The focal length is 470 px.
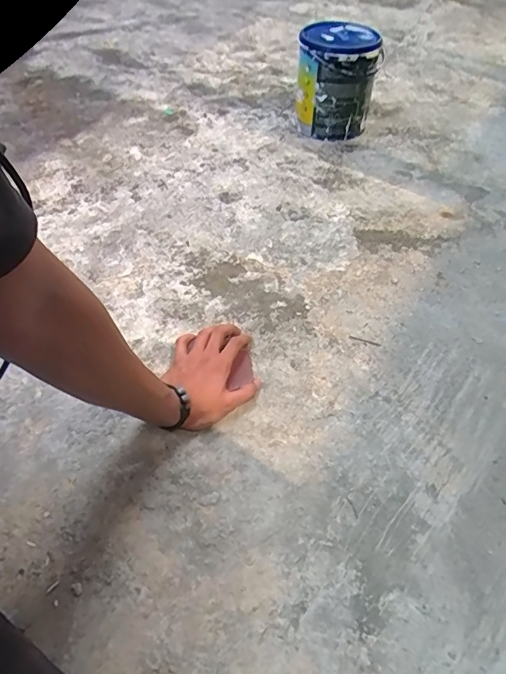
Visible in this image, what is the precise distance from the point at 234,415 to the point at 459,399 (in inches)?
12.36

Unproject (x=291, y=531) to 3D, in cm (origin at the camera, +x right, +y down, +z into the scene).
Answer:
(4.3, 22.0, 53.5)

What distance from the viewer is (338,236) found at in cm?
88.3

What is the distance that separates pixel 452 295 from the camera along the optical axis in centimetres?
79.0

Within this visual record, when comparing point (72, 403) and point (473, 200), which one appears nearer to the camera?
point (72, 403)

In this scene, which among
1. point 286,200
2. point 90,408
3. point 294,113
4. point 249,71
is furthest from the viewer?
point 249,71

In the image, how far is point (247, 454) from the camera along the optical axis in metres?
0.595

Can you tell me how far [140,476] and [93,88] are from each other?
1111 mm

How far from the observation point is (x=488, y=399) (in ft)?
2.152

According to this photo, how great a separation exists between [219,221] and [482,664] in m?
0.753

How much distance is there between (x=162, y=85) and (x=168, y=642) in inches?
49.81

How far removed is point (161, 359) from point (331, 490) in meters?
0.301

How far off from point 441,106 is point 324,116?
13.58 inches

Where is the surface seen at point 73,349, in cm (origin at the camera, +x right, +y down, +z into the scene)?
(-15.0, 1.0, 39.4)

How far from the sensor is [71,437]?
1.983 ft

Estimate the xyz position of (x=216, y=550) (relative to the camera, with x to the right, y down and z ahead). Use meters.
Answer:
(-0.040, 0.235, 0.521)

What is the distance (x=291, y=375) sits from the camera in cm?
67.3

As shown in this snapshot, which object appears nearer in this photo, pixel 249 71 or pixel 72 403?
pixel 72 403

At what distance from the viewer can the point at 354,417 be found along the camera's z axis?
24.93 inches

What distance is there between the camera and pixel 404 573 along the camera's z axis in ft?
1.670

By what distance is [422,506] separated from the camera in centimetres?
55.7

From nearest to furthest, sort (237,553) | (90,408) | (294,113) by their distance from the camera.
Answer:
(237,553), (90,408), (294,113)
